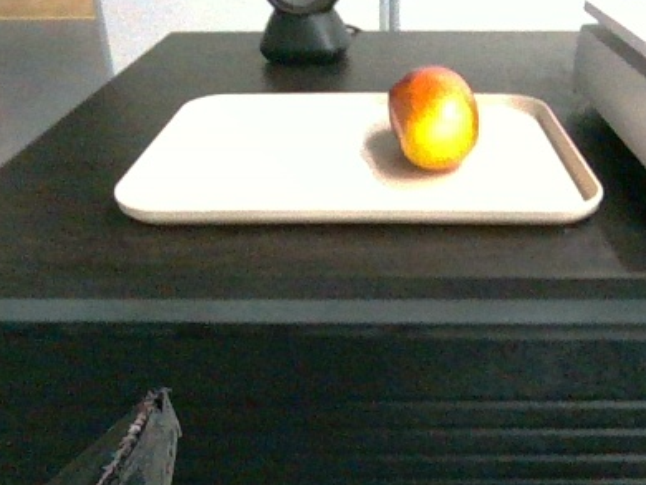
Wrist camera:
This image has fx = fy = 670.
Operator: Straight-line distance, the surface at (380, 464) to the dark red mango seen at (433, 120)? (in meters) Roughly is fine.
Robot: approx 0.22 meters
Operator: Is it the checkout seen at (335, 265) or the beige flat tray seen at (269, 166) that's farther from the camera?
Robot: The beige flat tray is the farther one.
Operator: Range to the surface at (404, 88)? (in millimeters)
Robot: About 471 millimeters.
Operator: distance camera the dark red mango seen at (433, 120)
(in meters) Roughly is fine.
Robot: It's about 0.44 meters away.
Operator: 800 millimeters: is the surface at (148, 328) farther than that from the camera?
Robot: No
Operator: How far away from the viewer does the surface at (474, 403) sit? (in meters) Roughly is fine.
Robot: The surface at (474, 403) sits about 0.38 meters away.
